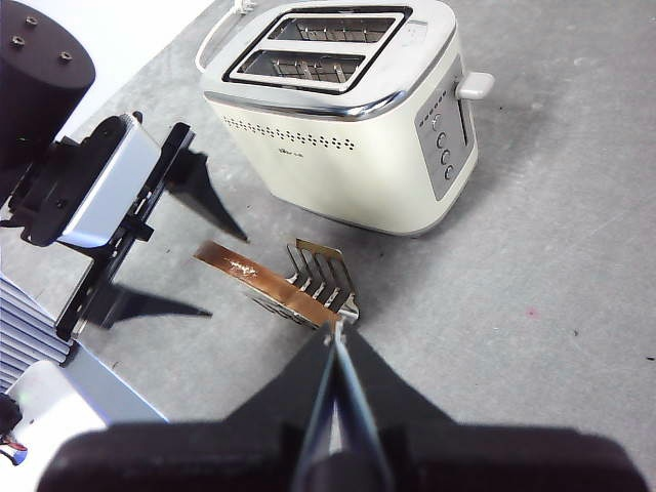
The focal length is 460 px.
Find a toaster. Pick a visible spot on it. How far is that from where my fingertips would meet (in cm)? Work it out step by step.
Where the fingertips would meet: pixel (339, 355), depth ≈ 12.3 cm
Toaster: pixel (350, 113), depth ≈ 35.7 cm
Forward = object depth - fingertip depth = 35.7 - 12.3 = 23.4 cm
Right of the fingertips ≈ 1.0 cm
Down from the fingertips ≈ -13.1 cm
Total distance = √(forward² + right² + down²) = √(23.4² + 1.0² + (-13.1)²) = 26.8 cm
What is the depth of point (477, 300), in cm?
42.0
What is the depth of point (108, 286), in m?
0.287
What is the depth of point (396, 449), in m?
0.063
